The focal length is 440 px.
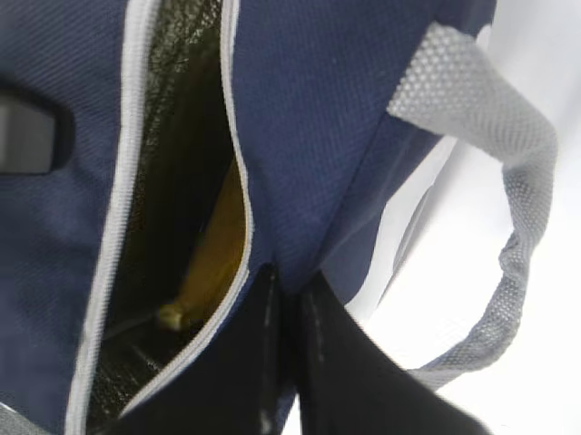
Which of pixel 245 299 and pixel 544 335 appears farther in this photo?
pixel 544 335

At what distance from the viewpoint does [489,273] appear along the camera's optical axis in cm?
30.4

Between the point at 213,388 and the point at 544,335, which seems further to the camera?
the point at 544,335

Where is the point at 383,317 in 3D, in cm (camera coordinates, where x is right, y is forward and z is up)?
(6.7, 32.9, -8.6)

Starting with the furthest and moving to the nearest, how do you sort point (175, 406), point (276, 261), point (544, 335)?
point (544, 335) → point (276, 261) → point (175, 406)

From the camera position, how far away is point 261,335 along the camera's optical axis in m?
0.083

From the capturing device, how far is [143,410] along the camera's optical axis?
0.061 m

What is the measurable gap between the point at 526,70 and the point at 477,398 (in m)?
0.224

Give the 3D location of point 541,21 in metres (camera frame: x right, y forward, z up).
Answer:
(0.166, 0.299, 0.120)

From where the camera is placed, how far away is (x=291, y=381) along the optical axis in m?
0.109

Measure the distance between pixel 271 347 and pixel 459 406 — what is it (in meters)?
0.280

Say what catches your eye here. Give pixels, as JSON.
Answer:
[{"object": "yellow banana", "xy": [215, 258]}]

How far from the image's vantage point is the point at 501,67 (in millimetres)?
306

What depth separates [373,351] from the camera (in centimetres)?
7.8

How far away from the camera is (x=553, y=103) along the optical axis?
0.295 metres

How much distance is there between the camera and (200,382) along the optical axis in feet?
0.224

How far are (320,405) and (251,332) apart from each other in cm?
2.5

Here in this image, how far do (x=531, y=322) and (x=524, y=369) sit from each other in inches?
1.23
